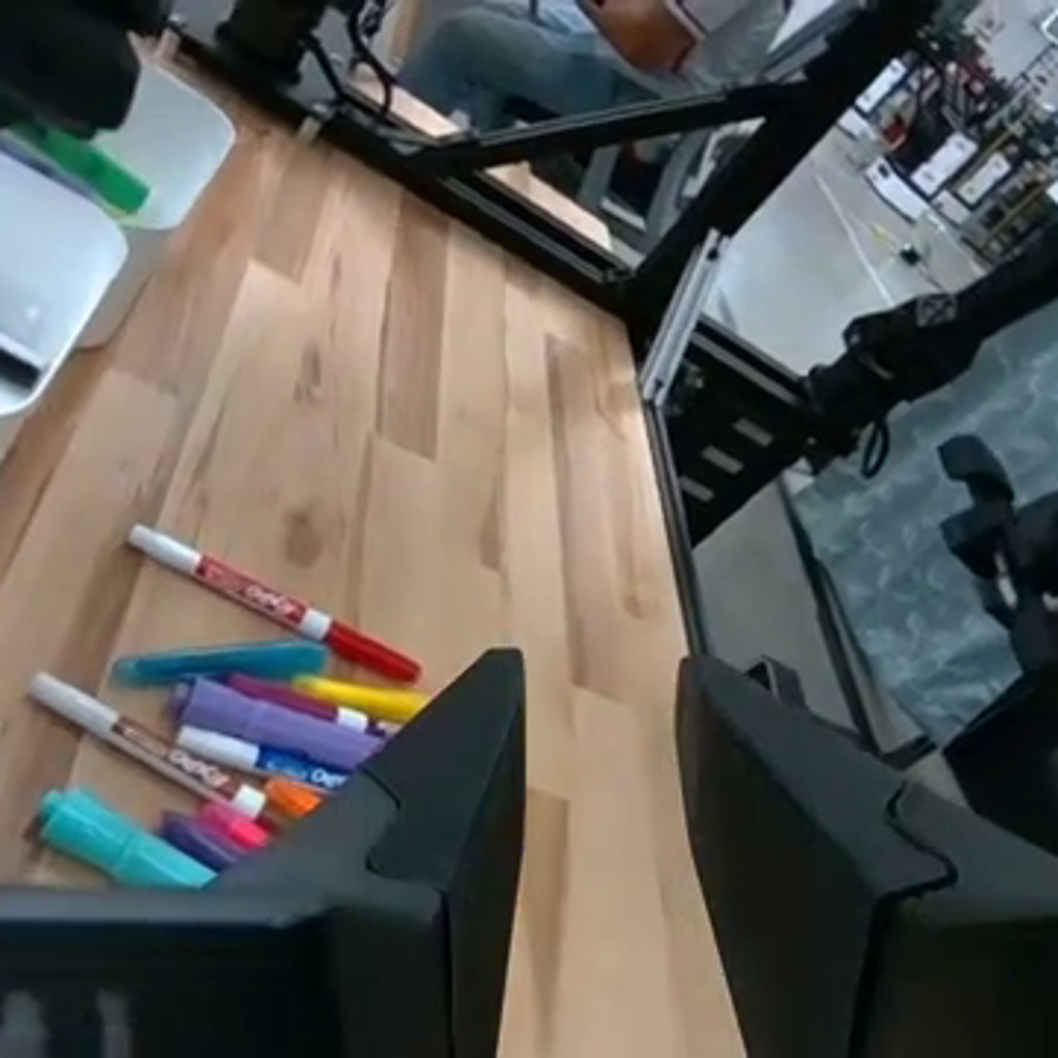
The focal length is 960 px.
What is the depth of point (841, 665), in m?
2.60
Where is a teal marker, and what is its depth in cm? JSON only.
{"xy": [92, 833], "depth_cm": 29.8}
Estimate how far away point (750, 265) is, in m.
3.70
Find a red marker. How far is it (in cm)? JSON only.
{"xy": [151, 542], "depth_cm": 38.7}
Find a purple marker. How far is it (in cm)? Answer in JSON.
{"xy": [210, 706], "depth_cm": 35.1}
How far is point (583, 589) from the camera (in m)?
0.56
